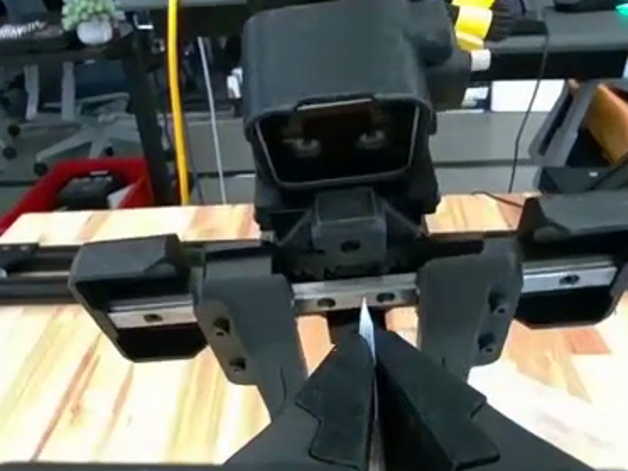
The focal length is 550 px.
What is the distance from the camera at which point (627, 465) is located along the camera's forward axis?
1.112 feet

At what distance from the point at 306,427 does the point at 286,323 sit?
0.098 m

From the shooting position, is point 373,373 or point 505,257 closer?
point 373,373

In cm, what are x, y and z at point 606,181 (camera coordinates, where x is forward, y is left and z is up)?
(43.8, -23.2, 4.2)

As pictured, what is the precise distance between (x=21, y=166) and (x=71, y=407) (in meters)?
2.767

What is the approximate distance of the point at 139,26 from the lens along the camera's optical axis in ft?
2.855

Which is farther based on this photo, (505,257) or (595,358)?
(595,358)

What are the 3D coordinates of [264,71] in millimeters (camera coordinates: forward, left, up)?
(145, 13, 43)

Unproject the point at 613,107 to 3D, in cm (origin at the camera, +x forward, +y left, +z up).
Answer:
(117.6, -63.3, 27.0)

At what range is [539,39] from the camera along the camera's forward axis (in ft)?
2.416

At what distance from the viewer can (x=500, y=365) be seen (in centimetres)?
41.7

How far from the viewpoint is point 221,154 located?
2.693 meters

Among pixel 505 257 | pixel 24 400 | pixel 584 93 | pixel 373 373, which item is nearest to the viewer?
pixel 373 373

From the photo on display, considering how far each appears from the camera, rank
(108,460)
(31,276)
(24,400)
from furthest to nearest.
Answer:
(31,276) → (24,400) → (108,460)

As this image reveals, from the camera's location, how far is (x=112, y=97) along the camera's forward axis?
2626 millimetres

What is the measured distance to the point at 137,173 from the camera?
2.295 meters

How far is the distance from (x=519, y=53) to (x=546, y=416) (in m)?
0.520

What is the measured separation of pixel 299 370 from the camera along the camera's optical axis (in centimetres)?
16.5

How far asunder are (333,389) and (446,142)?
8.885 feet

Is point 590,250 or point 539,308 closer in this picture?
point 590,250

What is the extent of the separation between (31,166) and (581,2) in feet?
8.729

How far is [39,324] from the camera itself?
49.2 cm

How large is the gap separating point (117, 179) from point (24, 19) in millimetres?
668
